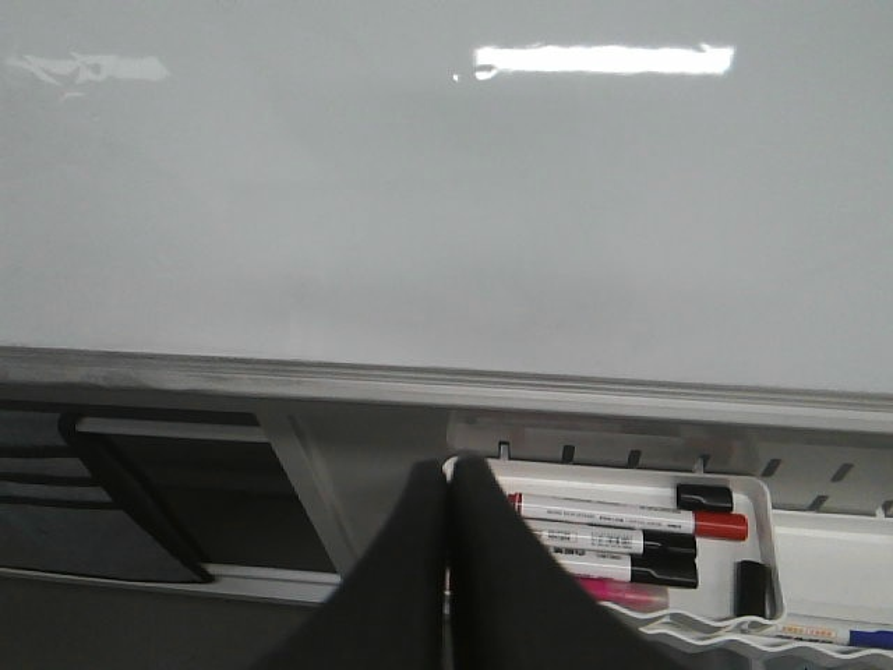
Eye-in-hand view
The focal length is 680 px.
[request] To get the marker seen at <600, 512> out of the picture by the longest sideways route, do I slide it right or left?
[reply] Left
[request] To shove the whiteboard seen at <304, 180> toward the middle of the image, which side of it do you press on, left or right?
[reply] Left
